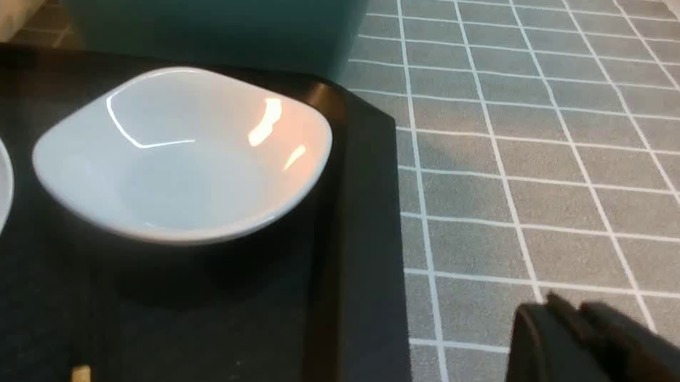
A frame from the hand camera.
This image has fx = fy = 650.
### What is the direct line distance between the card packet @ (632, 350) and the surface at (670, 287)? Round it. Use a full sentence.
This image doesn't seem to have a card packet in it.

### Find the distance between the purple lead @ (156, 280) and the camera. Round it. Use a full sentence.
I don't see a purple lead.

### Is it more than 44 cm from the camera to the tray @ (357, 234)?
no

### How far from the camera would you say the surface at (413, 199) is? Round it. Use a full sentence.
The camera depth at the surface at (413, 199) is 36 cm.

